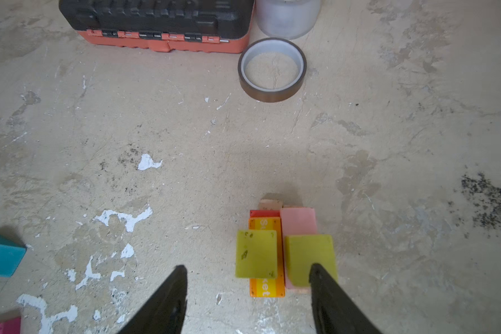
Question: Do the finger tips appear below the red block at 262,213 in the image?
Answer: Yes.

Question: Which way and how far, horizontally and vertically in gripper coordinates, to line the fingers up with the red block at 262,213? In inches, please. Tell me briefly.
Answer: It's 0.7 in to the right and 1.2 in down.

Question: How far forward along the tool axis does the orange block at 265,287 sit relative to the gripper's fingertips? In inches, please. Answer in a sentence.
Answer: The approach depth from the fingertips to the orange block at 265,287 is about 1.3 in.

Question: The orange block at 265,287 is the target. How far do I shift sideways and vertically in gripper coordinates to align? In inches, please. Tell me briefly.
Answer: Go 0.6 in to the right and 2.4 in down.

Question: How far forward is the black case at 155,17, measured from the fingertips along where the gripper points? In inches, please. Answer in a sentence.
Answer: The along-axis distance from the fingertips to the black case works out to 9.4 in.

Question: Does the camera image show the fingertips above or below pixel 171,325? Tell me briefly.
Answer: In the camera image, the fingertips are above pixel 171,325.

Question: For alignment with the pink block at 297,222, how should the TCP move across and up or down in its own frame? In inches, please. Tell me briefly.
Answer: Go 1.8 in to the right and 1.0 in down.

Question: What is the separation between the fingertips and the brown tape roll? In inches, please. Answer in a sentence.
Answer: The brown tape roll lies roughly 10.1 in from the fingertips.

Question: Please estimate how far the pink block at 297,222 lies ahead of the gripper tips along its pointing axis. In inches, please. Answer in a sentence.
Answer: Along where the gripper points, the separation between its tips and the pink block at 297,222 is 2.6 in.

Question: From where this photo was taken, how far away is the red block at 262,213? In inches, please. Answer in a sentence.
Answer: The camera is separated from the red block at 262,213 by 7.2 in.

